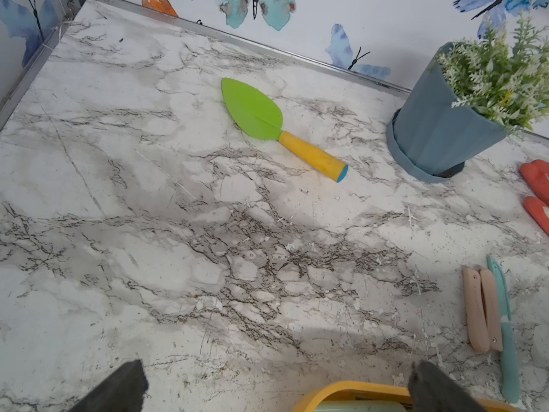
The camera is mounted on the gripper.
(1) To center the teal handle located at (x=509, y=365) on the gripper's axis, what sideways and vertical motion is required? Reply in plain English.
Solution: It's 28.6cm to the right and 20.6cm down.
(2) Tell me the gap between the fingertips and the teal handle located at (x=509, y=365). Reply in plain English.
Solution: 38.5cm, roughly.
